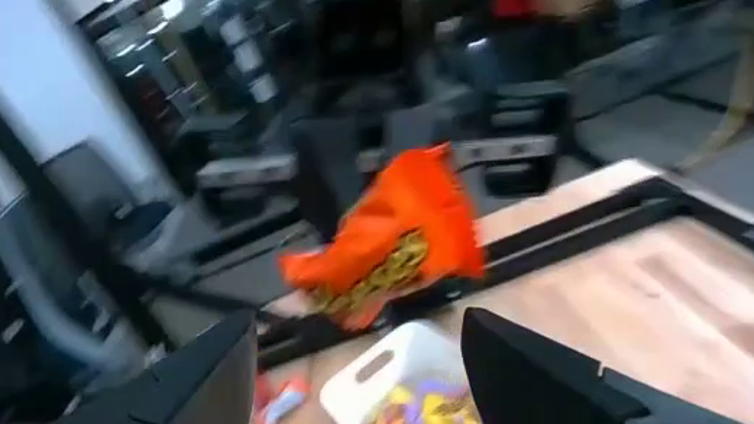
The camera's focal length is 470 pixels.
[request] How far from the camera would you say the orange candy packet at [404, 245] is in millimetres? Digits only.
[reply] 149
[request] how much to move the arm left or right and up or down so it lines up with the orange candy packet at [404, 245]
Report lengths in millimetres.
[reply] right: 16 and up: 4
